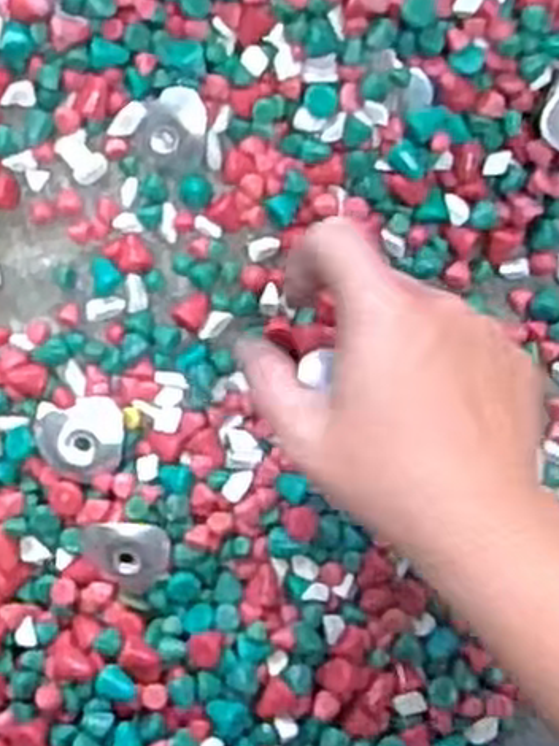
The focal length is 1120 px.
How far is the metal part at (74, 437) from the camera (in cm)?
45.4
